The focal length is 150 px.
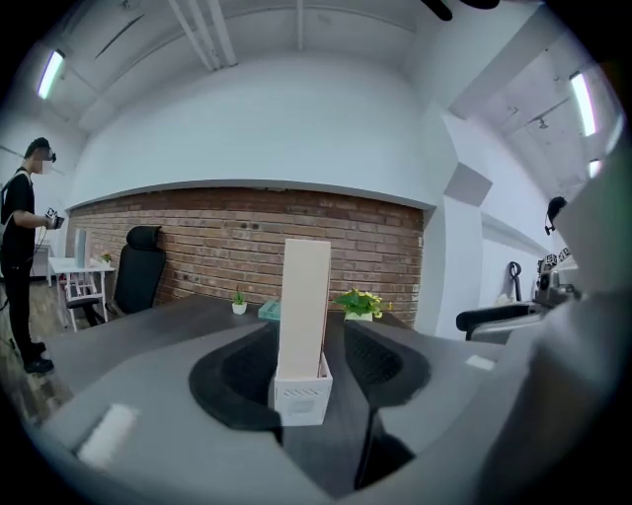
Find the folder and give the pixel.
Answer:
(304, 301)

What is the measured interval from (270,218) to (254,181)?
220 millimetres

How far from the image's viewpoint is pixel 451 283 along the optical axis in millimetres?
675

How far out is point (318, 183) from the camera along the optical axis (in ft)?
2.355

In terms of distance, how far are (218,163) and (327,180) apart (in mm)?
628

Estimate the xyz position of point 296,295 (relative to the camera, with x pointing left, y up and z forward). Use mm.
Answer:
(22, -53, 172)

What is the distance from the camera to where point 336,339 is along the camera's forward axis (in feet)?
1.665

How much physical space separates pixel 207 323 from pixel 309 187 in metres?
0.793

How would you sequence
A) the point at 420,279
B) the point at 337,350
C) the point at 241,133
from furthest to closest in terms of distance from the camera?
1. the point at 420,279
2. the point at 241,133
3. the point at 337,350

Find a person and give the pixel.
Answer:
(22,259)

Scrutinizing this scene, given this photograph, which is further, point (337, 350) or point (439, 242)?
point (439, 242)

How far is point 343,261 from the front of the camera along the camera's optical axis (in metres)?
0.840

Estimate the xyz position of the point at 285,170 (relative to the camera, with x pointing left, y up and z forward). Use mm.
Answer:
(151, 418, 707)

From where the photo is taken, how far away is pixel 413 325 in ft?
2.769

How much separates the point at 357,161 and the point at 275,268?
757 mm

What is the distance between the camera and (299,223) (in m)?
0.835

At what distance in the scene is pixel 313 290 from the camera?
6.83 inches

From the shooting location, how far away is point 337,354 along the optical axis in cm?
41.9
